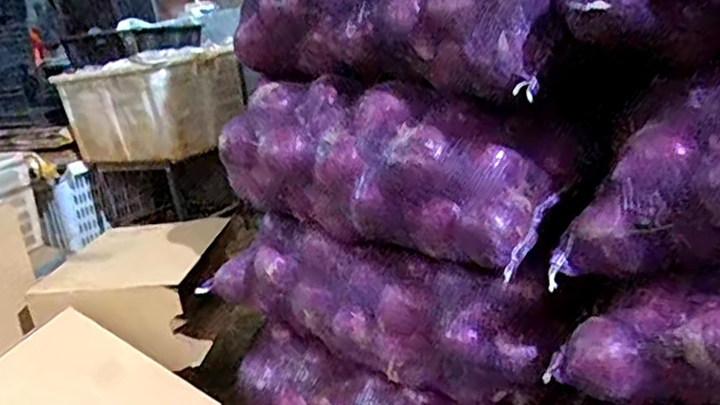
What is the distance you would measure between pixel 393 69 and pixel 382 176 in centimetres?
17.1

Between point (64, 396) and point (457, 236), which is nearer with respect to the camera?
point (457, 236)

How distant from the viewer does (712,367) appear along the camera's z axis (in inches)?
27.86

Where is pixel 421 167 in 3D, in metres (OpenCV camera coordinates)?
(0.083, -0.048, 0.854)

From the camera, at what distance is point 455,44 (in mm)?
809

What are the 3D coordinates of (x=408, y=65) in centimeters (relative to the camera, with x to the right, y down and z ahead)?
(7.0, -19.9, 92.0)

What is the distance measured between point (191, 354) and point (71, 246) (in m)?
1.278

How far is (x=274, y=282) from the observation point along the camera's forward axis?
42.76 inches

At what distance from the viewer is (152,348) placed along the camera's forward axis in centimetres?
118.6

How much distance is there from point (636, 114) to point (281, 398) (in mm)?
756

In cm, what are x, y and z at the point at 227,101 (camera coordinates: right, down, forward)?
(-43.6, -33.2, 206.9)

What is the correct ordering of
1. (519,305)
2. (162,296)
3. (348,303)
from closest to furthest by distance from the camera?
(519,305), (348,303), (162,296)

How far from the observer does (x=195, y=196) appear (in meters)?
2.054

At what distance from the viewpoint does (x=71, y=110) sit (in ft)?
6.939

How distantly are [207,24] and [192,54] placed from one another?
281mm

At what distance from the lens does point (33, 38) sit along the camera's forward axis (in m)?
2.546

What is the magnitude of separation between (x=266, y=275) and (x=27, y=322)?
0.512 metres

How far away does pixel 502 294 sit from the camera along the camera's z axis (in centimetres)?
88.4

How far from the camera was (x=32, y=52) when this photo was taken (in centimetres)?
250.9

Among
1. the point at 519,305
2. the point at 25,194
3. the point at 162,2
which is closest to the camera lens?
the point at 519,305

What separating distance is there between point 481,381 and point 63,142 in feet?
6.036

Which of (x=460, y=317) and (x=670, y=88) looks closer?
(x=670, y=88)

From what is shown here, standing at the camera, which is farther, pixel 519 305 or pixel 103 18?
pixel 103 18
